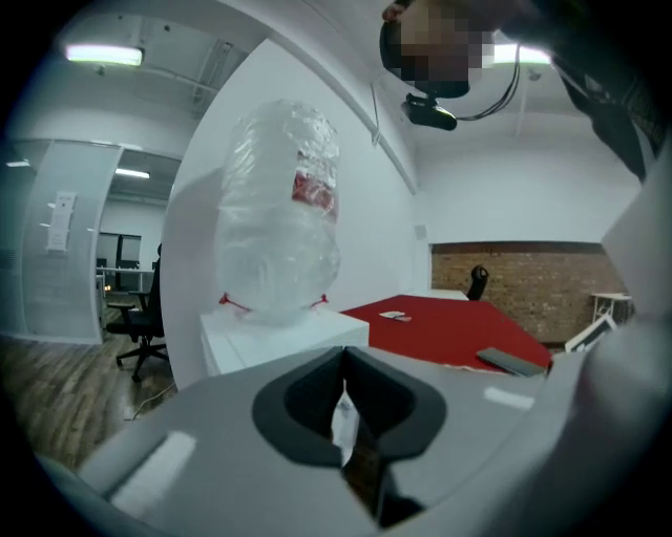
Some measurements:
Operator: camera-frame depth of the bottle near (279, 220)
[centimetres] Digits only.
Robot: 22.1
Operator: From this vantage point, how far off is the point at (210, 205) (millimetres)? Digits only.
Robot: 331
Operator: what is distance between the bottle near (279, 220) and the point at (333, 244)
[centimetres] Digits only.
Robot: 11.4
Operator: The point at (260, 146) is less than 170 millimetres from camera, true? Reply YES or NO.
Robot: NO
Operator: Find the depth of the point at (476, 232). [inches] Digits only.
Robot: 68.9
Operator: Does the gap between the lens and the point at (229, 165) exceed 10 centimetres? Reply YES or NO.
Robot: YES
